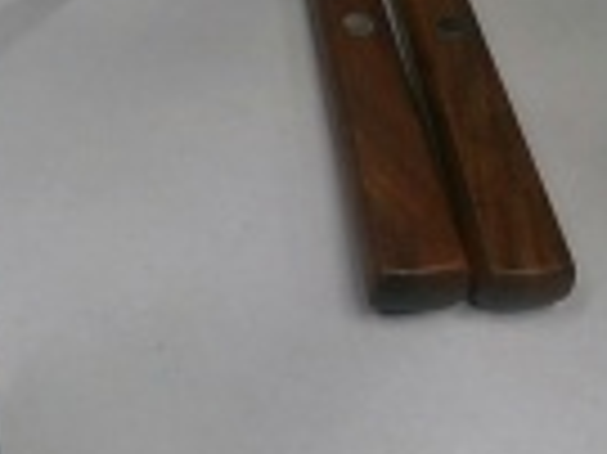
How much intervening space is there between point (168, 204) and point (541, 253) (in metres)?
0.06

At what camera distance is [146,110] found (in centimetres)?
18.7

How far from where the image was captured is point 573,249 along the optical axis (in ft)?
0.55

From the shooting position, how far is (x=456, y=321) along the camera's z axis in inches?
6.18

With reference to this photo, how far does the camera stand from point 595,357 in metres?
0.15

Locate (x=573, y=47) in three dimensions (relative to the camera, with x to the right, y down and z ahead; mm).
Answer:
(56, -37, 203)

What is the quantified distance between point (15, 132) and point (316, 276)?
0.06 meters

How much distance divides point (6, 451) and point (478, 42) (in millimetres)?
111

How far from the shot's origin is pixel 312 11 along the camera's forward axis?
0.652 ft

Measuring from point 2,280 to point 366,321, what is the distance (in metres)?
0.06

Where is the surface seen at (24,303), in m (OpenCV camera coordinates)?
(-0.044, 0.012, 0.158)

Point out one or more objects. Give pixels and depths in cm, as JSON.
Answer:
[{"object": "knife", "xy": [465, 123], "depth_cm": 17.1}, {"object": "wood-handled fork", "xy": [352, 105], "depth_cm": 17.3}]

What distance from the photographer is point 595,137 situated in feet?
0.61

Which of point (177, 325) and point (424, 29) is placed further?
point (424, 29)

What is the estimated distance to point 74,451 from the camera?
141mm

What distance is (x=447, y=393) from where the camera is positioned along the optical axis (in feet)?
0.48
